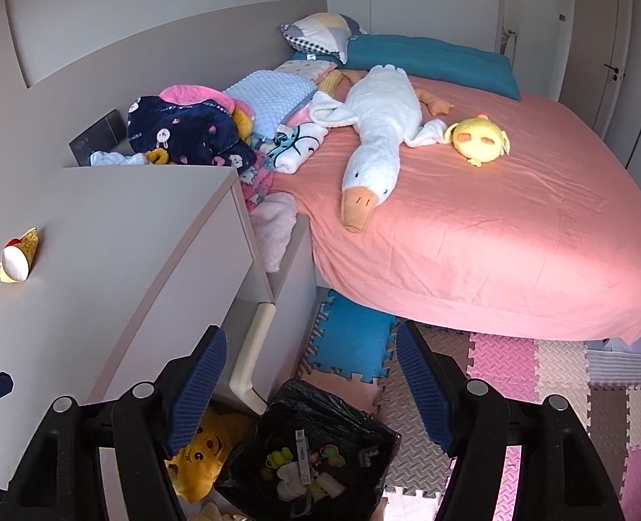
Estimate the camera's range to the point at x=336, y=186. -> approx. 30.4 inches
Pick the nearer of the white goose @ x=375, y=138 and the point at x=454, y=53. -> the white goose @ x=375, y=138
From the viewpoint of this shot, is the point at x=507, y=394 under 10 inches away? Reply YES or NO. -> NO
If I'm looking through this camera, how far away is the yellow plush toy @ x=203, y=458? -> approx. 26.0 inches
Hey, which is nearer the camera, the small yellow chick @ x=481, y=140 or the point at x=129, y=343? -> the point at x=129, y=343
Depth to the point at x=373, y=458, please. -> approx. 28.0 inches
